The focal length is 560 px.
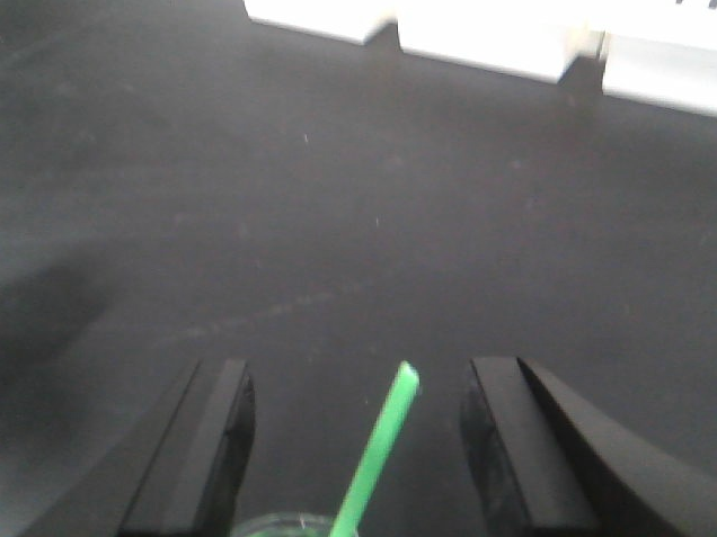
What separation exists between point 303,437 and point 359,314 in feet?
0.208

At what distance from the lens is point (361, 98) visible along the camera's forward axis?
395mm

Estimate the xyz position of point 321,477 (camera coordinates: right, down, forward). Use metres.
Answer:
(-0.014, 0.078, 0.209)

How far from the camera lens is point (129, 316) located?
0.272m

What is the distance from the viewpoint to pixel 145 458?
0.082 meters

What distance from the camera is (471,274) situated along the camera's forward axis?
0.893 ft

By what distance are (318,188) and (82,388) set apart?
16.1 cm

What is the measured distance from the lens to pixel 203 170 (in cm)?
34.9

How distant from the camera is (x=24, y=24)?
0.540 metres

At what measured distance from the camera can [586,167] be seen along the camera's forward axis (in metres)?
0.321

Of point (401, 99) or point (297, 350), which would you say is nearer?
point (297, 350)

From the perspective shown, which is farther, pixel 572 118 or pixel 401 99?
pixel 401 99

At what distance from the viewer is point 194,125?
1.268ft

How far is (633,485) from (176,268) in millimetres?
258

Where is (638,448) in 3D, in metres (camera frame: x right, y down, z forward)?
(0.040, 0.026, 0.080)

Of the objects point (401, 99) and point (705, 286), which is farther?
point (401, 99)

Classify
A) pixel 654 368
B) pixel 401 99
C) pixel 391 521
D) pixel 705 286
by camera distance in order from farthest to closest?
pixel 401 99 > pixel 705 286 > pixel 654 368 > pixel 391 521

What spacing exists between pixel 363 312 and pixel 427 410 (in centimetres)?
5.7

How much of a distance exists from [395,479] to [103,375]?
13.7 cm

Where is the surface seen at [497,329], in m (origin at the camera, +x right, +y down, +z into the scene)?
(0.062, 0.027, 0.249)

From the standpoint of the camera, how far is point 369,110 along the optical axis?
0.382 m

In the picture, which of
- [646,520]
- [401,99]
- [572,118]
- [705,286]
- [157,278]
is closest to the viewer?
[646,520]

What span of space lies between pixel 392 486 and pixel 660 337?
0.131 meters
